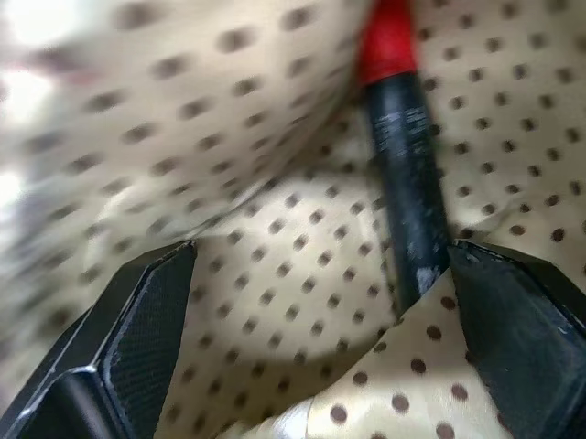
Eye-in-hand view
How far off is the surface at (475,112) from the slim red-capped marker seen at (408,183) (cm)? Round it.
Approx. 3 cm
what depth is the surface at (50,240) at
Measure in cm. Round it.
Approx. 8 cm
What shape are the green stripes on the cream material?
It has dark dots, not green stripes.
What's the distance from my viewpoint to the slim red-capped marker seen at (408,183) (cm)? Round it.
Approx. 10 cm
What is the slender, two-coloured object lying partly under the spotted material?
It looks like a marker or pen with a black body and a red end.
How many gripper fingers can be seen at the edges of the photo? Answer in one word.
Two
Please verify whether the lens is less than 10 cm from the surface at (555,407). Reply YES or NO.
YES
